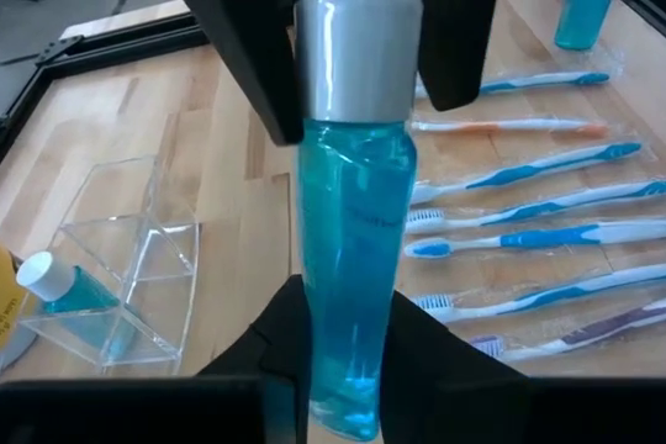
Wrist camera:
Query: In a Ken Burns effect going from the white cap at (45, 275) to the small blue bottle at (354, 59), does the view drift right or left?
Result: right
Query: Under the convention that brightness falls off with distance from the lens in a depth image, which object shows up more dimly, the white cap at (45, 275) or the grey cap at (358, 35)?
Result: the white cap
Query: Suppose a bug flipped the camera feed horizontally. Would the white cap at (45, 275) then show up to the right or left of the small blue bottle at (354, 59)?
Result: right
